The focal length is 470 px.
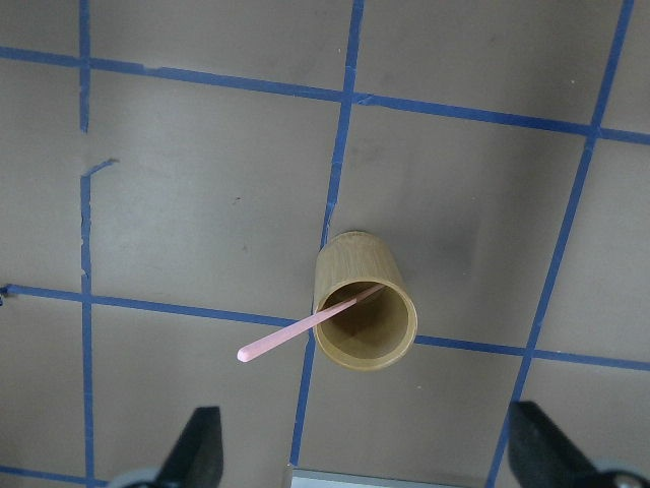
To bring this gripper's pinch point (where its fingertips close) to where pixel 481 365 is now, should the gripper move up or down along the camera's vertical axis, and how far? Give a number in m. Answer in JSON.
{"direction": "down", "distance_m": 0.077}

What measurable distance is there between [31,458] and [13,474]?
38 mm

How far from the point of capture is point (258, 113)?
1.470 feet

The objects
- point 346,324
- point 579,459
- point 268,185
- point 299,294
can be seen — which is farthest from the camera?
point 299,294

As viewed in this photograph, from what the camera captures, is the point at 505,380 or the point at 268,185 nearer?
the point at 268,185

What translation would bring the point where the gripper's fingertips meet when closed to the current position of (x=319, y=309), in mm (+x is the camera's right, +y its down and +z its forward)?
(-18, -7, 208)

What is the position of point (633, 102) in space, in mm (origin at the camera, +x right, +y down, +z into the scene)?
(288, -133, 441)

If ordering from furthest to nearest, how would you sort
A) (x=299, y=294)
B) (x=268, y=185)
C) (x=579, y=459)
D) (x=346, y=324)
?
(x=299, y=294), (x=268, y=185), (x=346, y=324), (x=579, y=459)

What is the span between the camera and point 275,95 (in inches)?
17.44

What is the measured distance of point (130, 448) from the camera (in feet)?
1.845

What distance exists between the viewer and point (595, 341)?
0.514 metres

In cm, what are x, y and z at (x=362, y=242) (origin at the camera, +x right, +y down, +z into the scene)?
(3.3, -0.2, 44.4)

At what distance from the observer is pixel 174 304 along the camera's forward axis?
506mm

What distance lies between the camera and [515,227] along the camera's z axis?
478 millimetres

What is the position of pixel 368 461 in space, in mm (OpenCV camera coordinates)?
(49, 259, 564)

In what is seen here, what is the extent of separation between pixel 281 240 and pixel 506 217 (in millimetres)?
228

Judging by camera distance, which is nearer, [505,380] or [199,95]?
[199,95]

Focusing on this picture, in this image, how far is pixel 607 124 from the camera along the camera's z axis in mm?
448

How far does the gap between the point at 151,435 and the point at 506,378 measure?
41.5 centimetres

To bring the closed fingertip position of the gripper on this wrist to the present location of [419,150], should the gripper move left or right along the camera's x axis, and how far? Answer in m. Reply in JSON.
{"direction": "right", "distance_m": 0.078}

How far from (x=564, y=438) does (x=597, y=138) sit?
16.29 inches

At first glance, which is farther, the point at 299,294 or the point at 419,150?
the point at 299,294

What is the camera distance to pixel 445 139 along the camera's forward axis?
0.454 metres

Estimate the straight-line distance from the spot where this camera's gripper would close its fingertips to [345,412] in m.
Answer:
0.407

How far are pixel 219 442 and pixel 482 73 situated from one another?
404 mm

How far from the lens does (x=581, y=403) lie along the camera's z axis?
53.8 cm

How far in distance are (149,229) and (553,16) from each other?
43.1 cm
